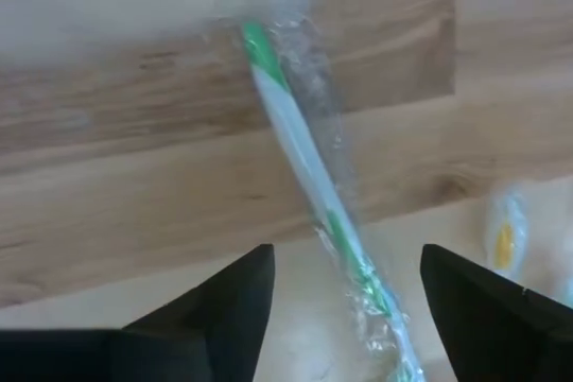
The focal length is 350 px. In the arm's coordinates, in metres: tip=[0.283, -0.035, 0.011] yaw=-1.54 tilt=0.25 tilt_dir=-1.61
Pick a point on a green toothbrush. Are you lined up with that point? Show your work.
Green toothbrush: pixel (310, 180)
Where the gripper would land: (334, 224)
Gap right in the image ≈ -0.009 m
Gap up in the image ≈ 0.017 m
Image right, in the arm's axes = (cos(yaw), sin(yaw)) = (cos(-1.54), sin(-1.54)) = (0.031, -1.000)
Image up, in the arm's axes = (-sin(yaw), cos(yaw)) = (1.000, 0.031)
Move = gap right * image right + gap up * image up = -0.009 * (0.031, -1.000) + 0.017 * (1.000, 0.031) = (0.017, 0.010) m
New position = tip + move = (0.283, -0.035) + (0.017, 0.010) = (0.300, -0.025) m
Distance to move = sqrt(0.017^2 + 0.010^2) = 0.01972 m
Lined up (within 0.02 m)? 0.01972 < 0.02, so yes
